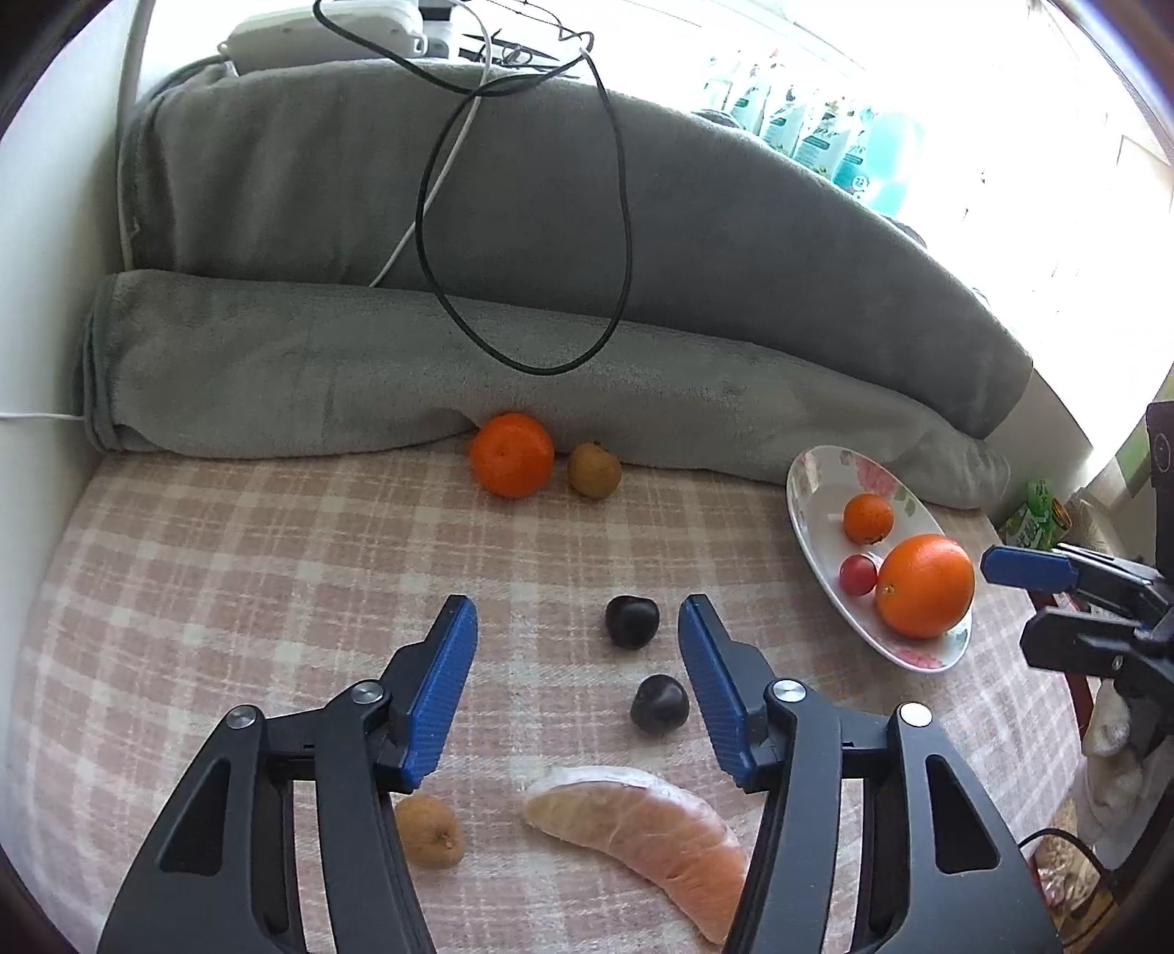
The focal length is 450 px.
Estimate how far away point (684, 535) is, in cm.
24.6
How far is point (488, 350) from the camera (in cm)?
20.6
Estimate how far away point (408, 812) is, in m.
0.110
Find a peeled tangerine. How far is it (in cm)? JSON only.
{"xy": [654, 826], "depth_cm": 12.3}
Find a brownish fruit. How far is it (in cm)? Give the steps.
Location: (593, 472)
Endpoints: (571, 454), (615, 488)
Size in the image = sqrt((615 - 571)^2 + (488 - 454)^2) = 56 px
True size ≈ 2.9 cm
Depth = focal length * true size / size in the image = 450 * 2.9 / 56 = 23.3 cm
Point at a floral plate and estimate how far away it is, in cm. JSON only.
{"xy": [825, 478], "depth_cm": 28.4}
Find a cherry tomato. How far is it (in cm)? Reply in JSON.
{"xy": [858, 571], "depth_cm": 23.0}
